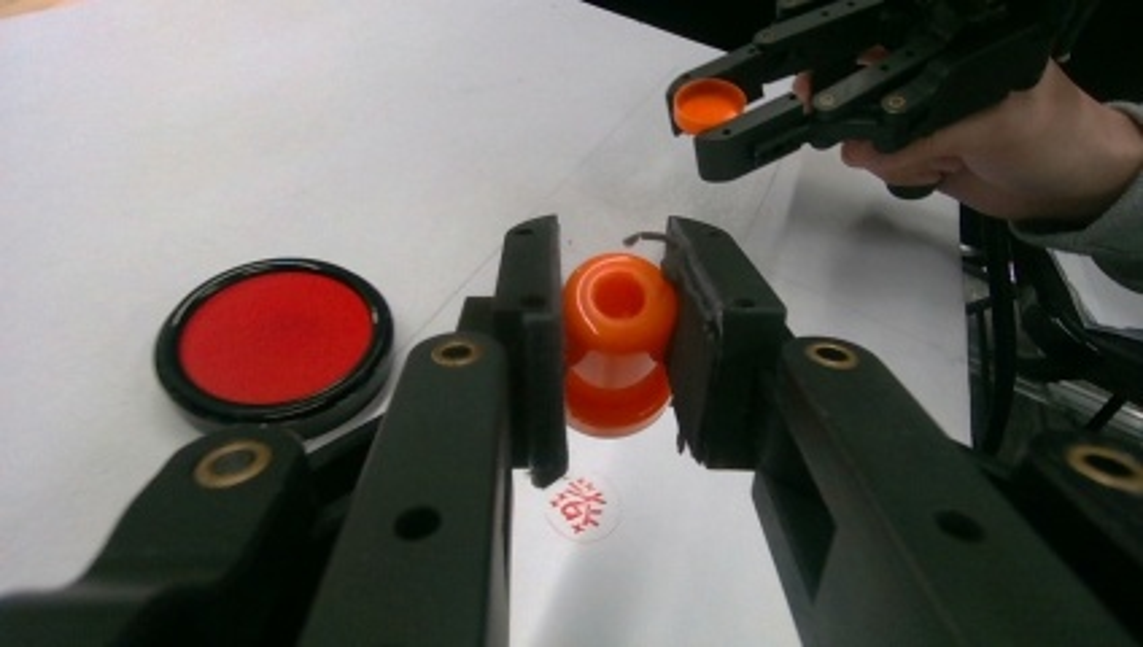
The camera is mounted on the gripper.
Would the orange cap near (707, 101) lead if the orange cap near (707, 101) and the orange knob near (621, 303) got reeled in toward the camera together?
no
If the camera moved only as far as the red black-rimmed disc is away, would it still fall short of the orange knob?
no
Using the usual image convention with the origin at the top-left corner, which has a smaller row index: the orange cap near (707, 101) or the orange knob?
the orange cap
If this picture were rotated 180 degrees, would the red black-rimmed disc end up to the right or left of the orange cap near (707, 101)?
right
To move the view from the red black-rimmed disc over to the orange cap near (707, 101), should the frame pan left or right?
right
